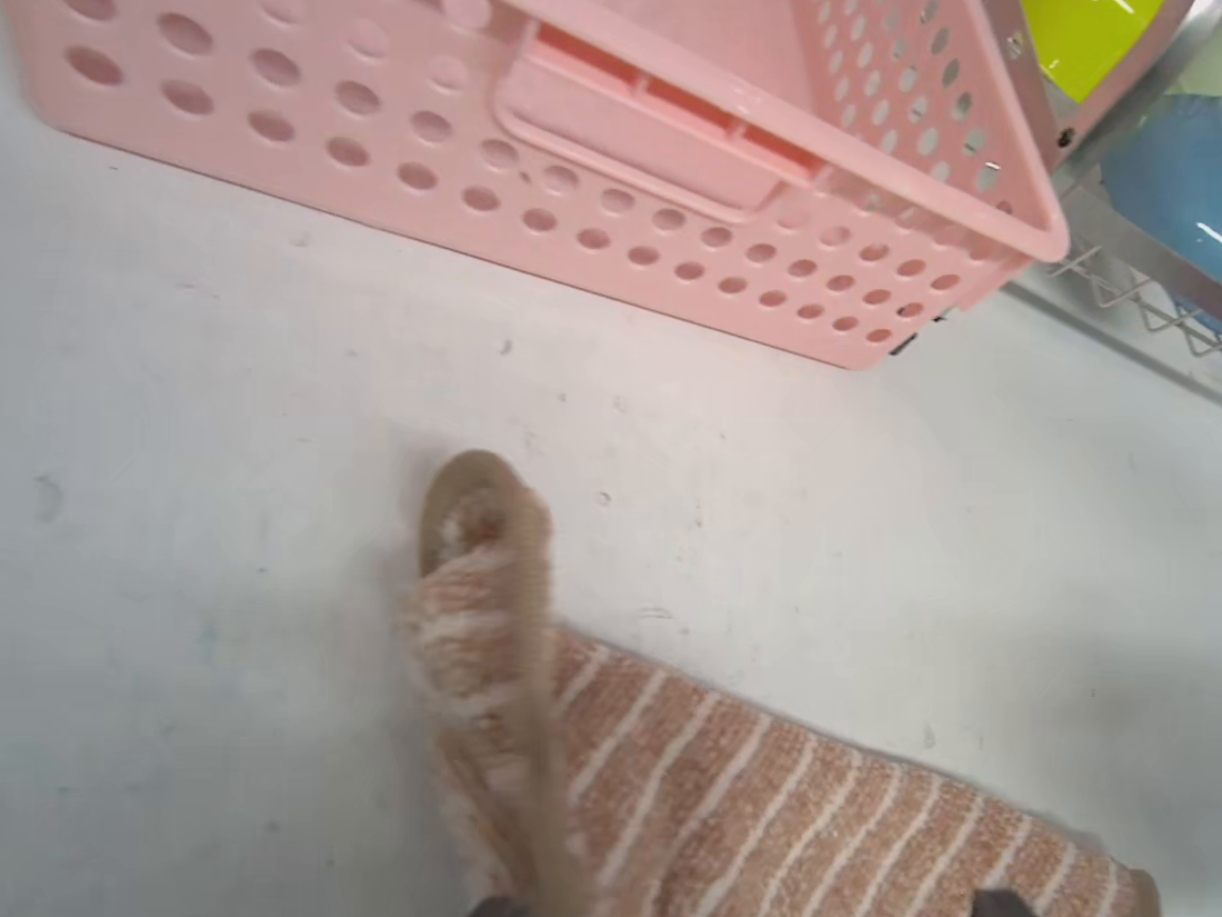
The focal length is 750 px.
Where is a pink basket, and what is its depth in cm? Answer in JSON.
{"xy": [582, 29], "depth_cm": 14.0}
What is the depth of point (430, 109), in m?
0.161
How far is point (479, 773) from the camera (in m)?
0.147
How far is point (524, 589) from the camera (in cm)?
15.3
